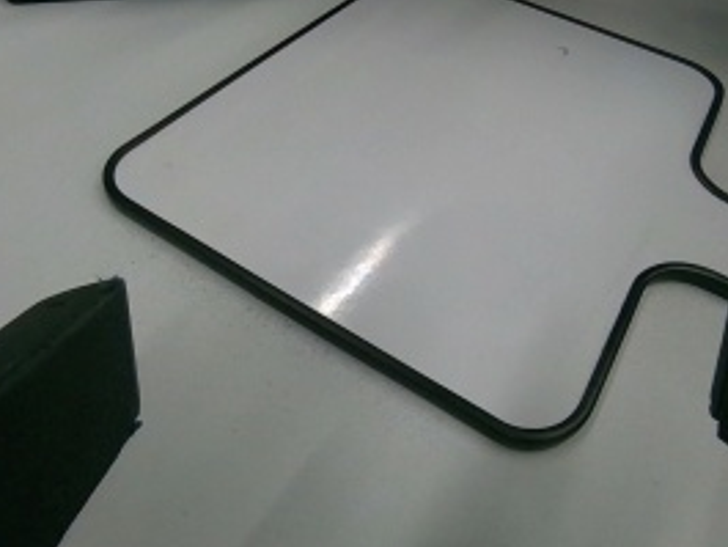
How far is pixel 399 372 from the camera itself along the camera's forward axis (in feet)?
0.51

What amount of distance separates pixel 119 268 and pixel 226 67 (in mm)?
104

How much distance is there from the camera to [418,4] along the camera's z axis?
27.3 centimetres

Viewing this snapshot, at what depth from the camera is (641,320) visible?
172mm

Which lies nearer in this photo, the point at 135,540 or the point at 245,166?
the point at 135,540

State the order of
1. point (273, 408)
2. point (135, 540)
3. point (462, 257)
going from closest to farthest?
1. point (135, 540)
2. point (273, 408)
3. point (462, 257)

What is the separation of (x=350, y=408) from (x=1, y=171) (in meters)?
0.14

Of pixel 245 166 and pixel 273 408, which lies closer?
pixel 273 408

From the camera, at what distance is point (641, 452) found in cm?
14.8

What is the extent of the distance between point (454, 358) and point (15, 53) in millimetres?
209

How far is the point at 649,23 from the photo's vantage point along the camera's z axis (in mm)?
283

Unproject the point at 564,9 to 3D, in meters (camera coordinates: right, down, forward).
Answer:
(0.098, -0.129, 0.286)

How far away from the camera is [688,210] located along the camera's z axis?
0.20m

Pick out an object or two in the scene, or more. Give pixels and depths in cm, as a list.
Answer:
- whiteboard [407,166]: 20.3 cm

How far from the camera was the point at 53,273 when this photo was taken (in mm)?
170

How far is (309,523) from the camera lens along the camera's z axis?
0.13 m

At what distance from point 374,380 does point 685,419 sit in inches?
3.21

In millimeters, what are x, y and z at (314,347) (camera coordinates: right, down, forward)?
(-13, 20, 160)
